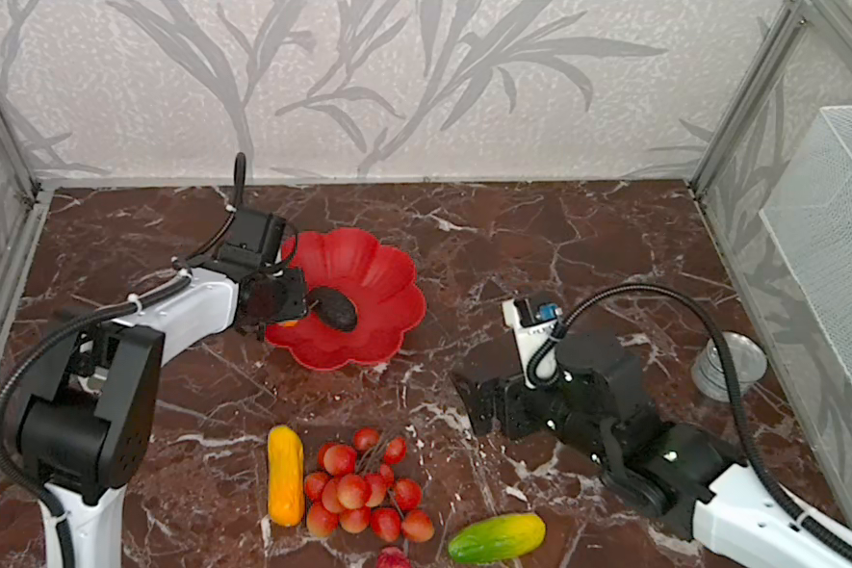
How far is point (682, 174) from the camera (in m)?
1.271
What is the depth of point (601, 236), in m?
1.183
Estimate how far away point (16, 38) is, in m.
1.051
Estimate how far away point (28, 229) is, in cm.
121.2
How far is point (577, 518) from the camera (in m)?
0.875
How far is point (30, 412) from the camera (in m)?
0.548
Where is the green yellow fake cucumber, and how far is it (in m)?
(495, 537), 0.819 m
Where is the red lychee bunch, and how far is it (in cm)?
(356, 489), 81.1 cm
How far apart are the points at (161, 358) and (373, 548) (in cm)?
43.4
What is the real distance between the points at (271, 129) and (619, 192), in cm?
61.4
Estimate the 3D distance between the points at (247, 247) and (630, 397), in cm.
43.4
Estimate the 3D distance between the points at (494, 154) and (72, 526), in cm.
92.1
